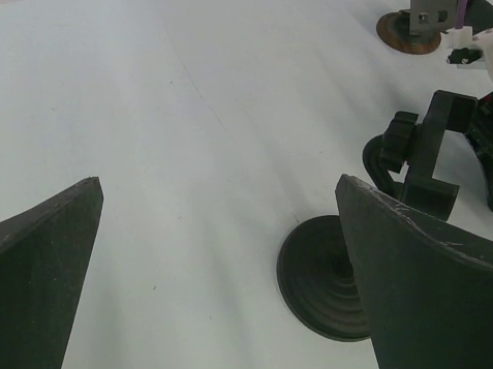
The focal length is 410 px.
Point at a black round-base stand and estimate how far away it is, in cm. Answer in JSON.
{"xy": [314, 267], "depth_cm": 36.8}
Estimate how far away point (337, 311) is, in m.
0.35
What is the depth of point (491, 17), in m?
0.62
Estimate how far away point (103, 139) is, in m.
0.46
